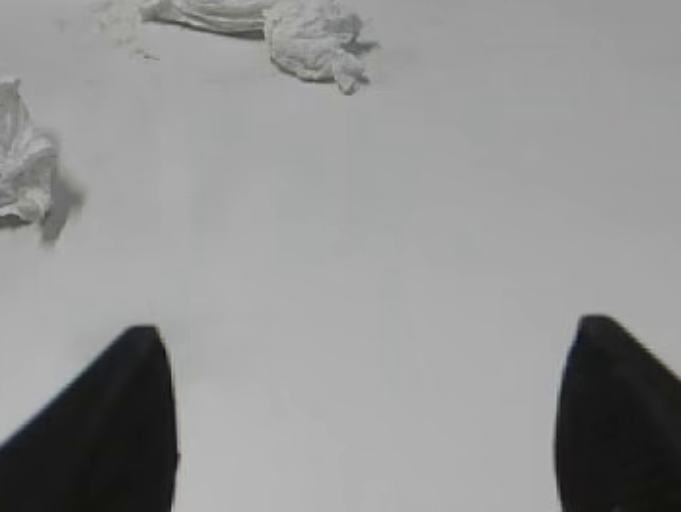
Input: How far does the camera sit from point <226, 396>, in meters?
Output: It's about 0.353 m away.
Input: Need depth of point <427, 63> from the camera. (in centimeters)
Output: Looks like 45.4 cm.
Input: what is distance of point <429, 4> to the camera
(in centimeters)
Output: Estimated at 47.9 cm.
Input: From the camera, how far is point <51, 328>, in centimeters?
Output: That's 37.2 cm.
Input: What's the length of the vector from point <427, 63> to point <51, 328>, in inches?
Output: roughly 8.3 in
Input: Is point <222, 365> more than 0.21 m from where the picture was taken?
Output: yes
